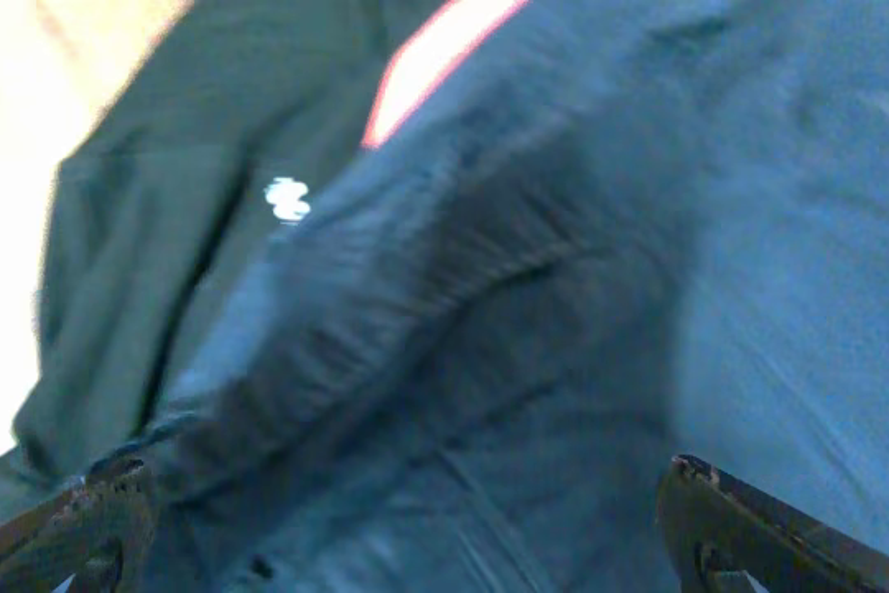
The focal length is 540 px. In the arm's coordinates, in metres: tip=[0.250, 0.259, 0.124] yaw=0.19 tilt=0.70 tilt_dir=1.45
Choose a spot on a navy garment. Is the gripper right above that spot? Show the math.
Navy garment: at (600, 282)
Spot straight below the gripper: (339, 447)
Error right in the picture ≈ 0.103 m
Error up in the picture ≈ 0.064 m
Picture right, in the arm's axes = (cos(yaw), sin(yaw)) = (cos(0.19), sin(0.19)) = (0.982, 0.189)
Picture up, in the arm's axes = (-sin(yaw), cos(yaw)) = (-0.189, 0.982)
Move = error right · picture right + error up · picture up = 0.103 · (0.982, 0.189) + 0.064 · (-0.189, 0.982) = (0.089, 0.082) m
Target = tip + move = (0.250, 0.259) + (0.089, 0.082) = (0.339, 0.341) m
Distance to move = √(0.089² + 0.082²) = 0.121 m
Lined up (within 0.02 m)? 0.121 ≥ 0.02, so no
